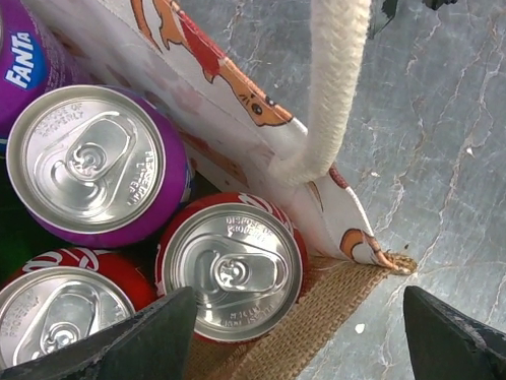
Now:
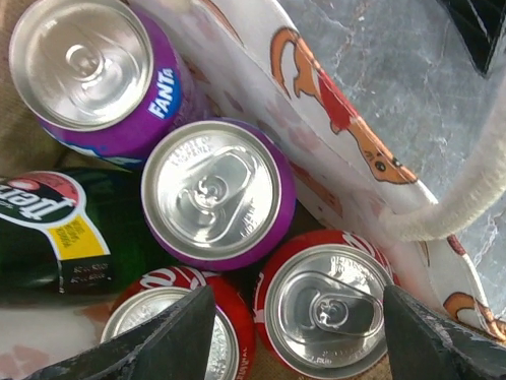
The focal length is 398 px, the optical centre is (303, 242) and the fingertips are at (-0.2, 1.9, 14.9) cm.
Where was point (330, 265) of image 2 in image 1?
[225, 225]
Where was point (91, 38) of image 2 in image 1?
out of view
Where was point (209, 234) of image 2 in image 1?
[93, 207]
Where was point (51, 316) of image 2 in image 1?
out of view
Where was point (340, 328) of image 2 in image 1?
[245, 287]
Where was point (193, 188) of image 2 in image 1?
[68, 159]
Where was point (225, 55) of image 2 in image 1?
[91, 17]
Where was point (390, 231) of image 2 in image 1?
[279, 177]
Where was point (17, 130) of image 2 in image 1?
out of view
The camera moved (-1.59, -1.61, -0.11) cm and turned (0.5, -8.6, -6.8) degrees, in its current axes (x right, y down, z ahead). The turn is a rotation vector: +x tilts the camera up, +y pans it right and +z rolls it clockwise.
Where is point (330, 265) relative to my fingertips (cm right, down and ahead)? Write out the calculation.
Same point in image 1: (225, 225)
Lens distortion: small
Corrected for the turn = (225, 225) rotated by (-0.5, 8.6, 6.8) degrees = (288, 223)
Parallax in x = 288 - 330 = -42 px
Pixels from centre = 288 - 303 = -15 px
Depth = (focal length * move right - pixels from centre * move ahead) / parallax = (398 * (-1.59) - (-15) * (-0.11)) / (-42) = (-632.82 - 1.65) / (-42) = -634.47 / (-42) = 15.1 cm
Right of the camera = (x - centre x) * depth / focal length = (330 - 303) * 15.1 / 398 = 1.0 cm
Down from the camera = (y - centre y) * depth / focal length = (265 - 242) * 15.1 / 398 = 0.9 cm
Offset = (right, down, depth) - fingertips = (1.0, 0.9, 15.1) - (-0.2, 1.9, 14.9) = (1.2, -1.0, 0.2) cm
Is that point where the fingertips would close? maybe
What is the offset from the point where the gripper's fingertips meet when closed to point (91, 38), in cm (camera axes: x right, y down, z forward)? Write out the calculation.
Same point in image 1: out of view, so can't triangulate
Depth ~ 15.1 cm
Right of the camera ~ -8.1 cm
Down from the camera ~ -7.9 cm
Offset = (right, down, depth) - fingertips = (-8.1, -7.9, 15.1) - (-0.2, 1.9, 14.9) = (-7.9, -9.8, 0.2) cm
Is that point where the fingertips would close? no
